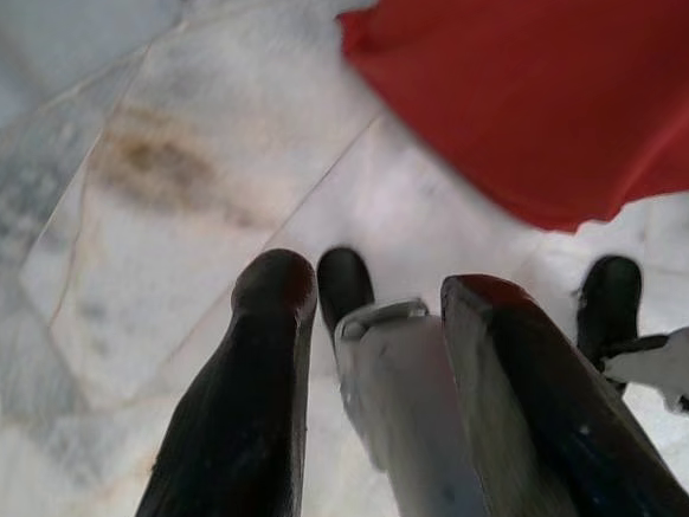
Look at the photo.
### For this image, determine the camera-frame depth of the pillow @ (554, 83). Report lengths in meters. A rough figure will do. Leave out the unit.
0.36

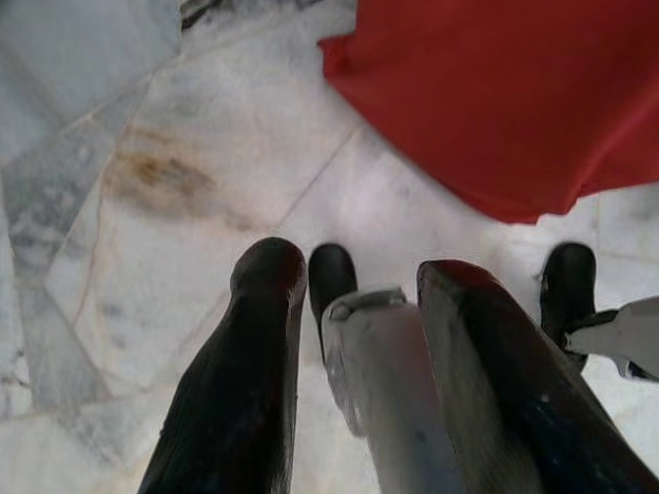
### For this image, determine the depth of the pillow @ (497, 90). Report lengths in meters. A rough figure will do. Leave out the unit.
0.37

